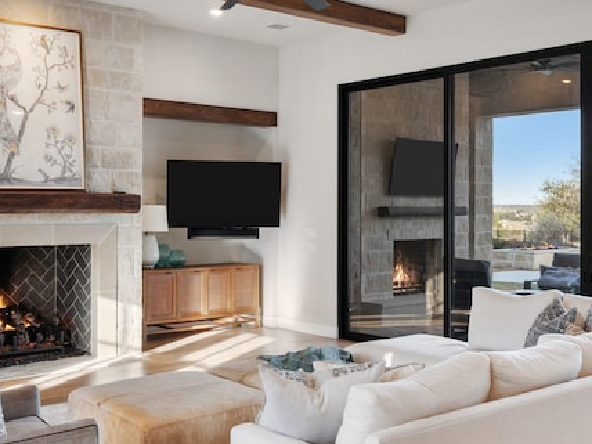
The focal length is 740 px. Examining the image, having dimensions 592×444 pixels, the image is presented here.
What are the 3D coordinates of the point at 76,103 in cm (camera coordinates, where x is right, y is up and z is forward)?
(-177, 96, 584)

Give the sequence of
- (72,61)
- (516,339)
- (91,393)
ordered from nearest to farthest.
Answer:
1. (91,393)
2. (516,339)
3. (72,61)

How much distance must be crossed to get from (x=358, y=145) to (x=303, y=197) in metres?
0.86

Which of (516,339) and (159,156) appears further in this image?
(159,156)

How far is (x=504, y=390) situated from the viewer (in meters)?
2.59

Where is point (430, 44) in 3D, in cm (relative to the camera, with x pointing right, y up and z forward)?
(117, 155, 649)

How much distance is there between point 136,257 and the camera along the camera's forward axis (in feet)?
20.7

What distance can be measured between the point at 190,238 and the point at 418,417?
17.8 feet

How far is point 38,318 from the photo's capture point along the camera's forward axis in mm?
6309

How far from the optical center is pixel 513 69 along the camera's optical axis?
19.5 ft

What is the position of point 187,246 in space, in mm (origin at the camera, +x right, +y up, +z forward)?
(-1150, -264, 7746)

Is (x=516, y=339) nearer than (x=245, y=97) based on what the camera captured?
Yes

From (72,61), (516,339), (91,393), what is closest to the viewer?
(91,393)

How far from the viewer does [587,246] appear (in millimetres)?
5522

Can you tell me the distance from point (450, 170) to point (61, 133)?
3.27 m

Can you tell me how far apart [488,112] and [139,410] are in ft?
13.4

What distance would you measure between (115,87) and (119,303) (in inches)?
72.2

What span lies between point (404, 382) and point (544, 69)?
411 cm

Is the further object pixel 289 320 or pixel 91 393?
pixel 289 320

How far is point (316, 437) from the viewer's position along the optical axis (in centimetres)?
241

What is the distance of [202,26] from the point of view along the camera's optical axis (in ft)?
22.7

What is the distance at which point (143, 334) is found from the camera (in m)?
6.80

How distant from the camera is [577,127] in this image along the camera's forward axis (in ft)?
18.4
